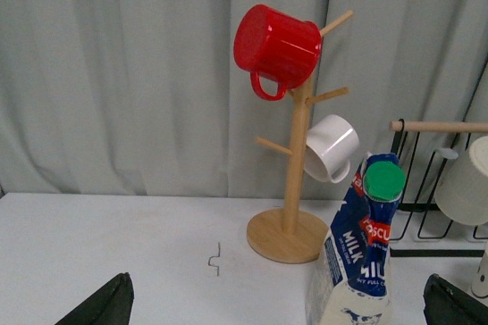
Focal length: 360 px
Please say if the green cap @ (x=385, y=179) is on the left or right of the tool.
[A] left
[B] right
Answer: [B] right
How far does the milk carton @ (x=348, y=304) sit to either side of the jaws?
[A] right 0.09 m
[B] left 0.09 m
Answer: [A] right 0.09 m
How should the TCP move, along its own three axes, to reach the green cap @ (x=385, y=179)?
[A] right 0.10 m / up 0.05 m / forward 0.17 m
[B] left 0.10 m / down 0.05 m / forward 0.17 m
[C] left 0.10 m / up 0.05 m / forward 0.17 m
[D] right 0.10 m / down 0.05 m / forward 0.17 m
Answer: [D] right 0.10 m / down 0.05 m / forward 0.17 m
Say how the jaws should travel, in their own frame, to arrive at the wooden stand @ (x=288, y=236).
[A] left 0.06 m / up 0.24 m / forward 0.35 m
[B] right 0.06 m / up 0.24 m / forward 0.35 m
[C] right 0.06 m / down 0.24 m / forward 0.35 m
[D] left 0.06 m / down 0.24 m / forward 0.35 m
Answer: [C] right 0.06 m / down 0.24 m / forward 0.35 m
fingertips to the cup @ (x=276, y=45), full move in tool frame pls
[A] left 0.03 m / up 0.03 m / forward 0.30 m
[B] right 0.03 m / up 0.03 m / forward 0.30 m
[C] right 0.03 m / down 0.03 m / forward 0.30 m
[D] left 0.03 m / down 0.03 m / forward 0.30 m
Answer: [B] right 0.03 m / up 0.03 m / forward 0.30 m
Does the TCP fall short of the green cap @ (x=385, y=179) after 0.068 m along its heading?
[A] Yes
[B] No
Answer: [A] Yes
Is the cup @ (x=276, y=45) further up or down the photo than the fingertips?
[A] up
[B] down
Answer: [A] up
